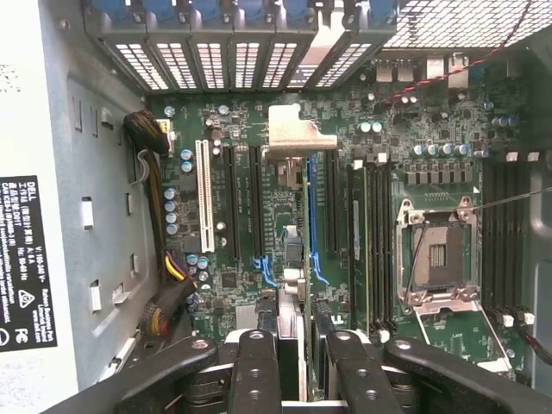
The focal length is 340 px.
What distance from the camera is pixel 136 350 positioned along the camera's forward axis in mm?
188

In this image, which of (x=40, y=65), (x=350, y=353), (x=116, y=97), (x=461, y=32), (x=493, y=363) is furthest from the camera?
(x=493, y=363)

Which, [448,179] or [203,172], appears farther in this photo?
[448,179]

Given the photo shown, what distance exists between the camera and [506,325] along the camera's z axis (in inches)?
11.51

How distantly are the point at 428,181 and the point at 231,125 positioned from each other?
17.1cm

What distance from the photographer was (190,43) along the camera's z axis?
0.554 ft

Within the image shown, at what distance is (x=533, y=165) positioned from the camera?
30.0cm

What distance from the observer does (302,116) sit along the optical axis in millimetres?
276

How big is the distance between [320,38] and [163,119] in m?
0.141

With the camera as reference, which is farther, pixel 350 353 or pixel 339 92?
pixel 339 92

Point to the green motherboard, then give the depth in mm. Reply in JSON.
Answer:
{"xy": [431, 172], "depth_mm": 285}

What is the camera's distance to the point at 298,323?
0.128 metres

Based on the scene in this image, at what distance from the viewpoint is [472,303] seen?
29.6 centimetres

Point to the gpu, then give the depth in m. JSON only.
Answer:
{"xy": [293, 142], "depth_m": 0.122}

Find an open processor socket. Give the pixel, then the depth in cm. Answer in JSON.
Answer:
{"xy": [435, 254], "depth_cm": 29.7}

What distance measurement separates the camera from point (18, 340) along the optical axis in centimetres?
12.5

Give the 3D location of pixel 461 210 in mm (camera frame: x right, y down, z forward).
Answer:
(162, -1, 294)

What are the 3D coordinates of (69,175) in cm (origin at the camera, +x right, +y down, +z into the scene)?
(-8.2, -1.4, 13.4)

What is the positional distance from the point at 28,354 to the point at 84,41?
134mm

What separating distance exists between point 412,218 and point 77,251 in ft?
0.813
